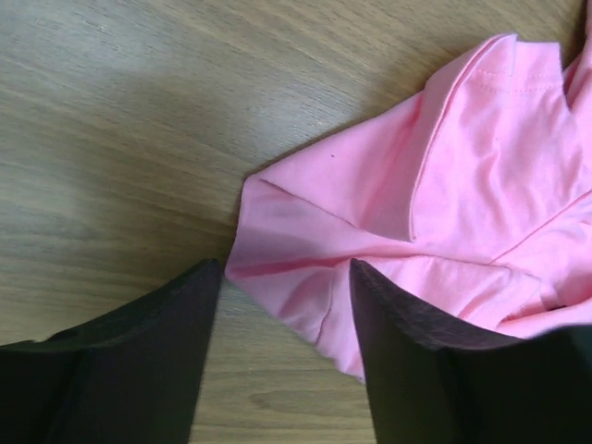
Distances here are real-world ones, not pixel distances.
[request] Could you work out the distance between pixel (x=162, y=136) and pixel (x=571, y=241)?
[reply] Measured point to point, pixel (x=162, y=136) and pixel (x=571, y=241) are 23.8 centimeters apart.
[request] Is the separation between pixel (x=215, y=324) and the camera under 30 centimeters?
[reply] Yes.
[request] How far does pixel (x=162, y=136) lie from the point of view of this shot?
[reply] Pixel (x=162, y=136) sits 13.1 centimeters from the camera.
